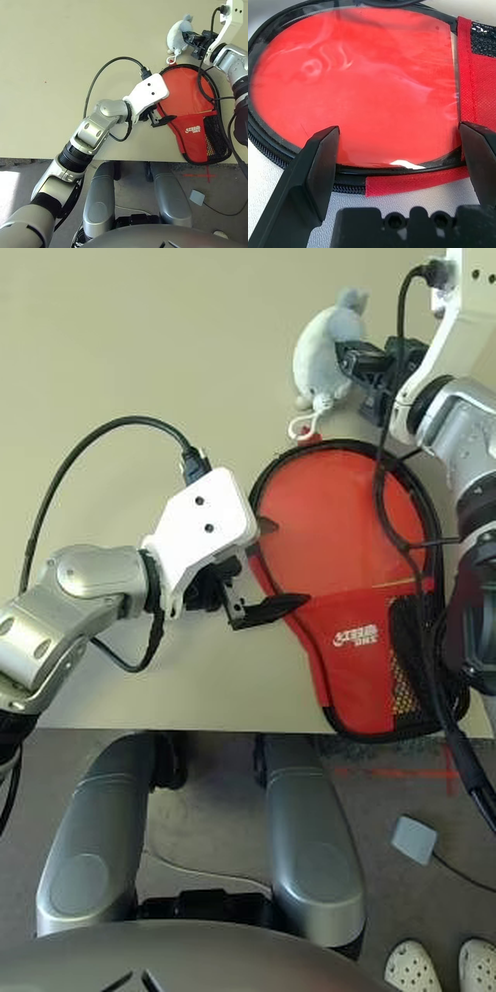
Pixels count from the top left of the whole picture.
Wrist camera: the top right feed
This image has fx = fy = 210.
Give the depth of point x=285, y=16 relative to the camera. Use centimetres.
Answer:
18.8 centimetres.
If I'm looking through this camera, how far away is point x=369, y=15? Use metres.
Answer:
0.192 metres.
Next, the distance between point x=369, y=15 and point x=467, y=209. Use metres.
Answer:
0.184 metres.
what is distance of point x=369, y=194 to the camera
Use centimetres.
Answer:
11.4 centimetres.
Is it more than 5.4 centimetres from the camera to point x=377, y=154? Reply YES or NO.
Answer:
YES.
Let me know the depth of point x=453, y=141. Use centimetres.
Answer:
12.5 centimetres.
